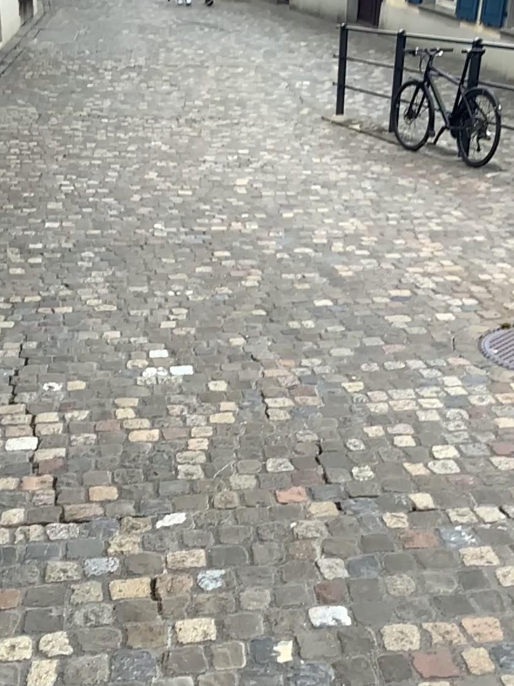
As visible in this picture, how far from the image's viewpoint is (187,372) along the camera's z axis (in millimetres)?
3845

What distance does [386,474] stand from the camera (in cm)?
304

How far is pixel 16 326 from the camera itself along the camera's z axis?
4260 mm

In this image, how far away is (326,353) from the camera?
4.03 metres

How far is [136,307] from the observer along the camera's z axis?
4.47 meters

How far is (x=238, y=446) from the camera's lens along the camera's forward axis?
3227 mm

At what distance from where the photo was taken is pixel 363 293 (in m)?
4.68

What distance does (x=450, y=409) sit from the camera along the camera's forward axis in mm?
3524

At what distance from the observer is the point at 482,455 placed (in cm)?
316
